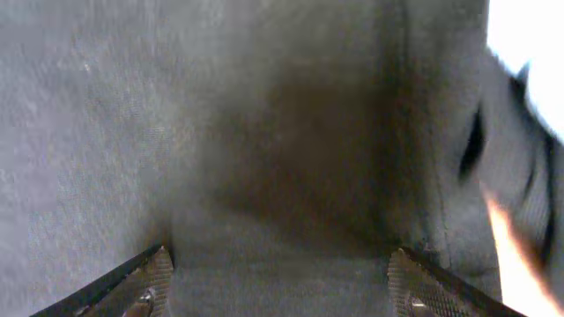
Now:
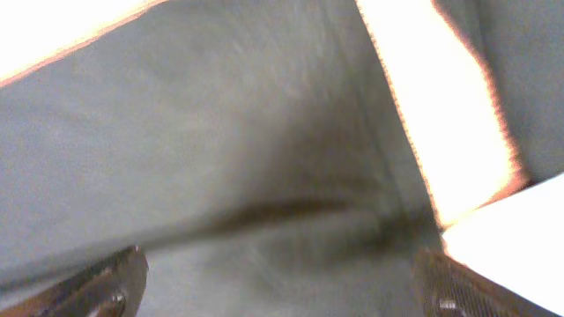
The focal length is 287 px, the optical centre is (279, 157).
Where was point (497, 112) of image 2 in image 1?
out of view
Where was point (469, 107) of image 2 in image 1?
out of view
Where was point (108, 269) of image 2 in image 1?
on the gripper
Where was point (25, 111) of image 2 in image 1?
out of view
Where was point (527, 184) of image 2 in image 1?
out of view
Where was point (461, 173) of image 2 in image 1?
out of view
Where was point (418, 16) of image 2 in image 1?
out of view
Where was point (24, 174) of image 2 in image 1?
out of view
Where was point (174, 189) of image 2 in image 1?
out of view
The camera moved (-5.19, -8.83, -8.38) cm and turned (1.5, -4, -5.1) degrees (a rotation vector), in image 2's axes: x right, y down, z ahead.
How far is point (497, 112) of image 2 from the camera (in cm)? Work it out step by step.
Same point in image 1: out of view, so can't triangulate
Depth by eye: about 14.8 cm
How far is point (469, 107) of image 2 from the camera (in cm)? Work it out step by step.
Same point in image 1: out of view, so can't triangulate
Depth by eye: about 14.9 cm
